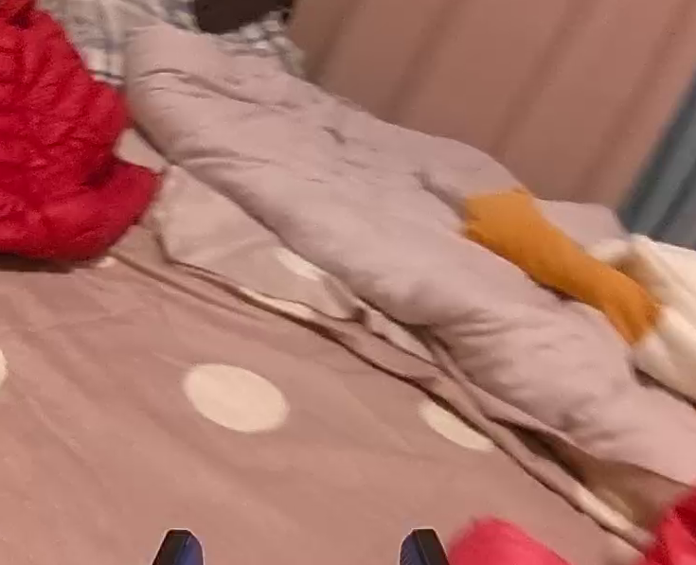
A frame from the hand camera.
Question: I want to know how far the spot at (218, 113) is from the camera. I need it in m.
Answer: 0.733

Question: Please report the distance between the lens and the spot at (365, 60). I need it in m.
Answer: 1.408

Question: Work out how much farther the spot at (147, 44) lies from the camera than the spot at (607, 302) does. I need it in m.
Answer: 0.149

Question: Tell me how far into the scene the spot at (397, 22) sits, measured from the camera. I need it in m.
Answer: 1.358

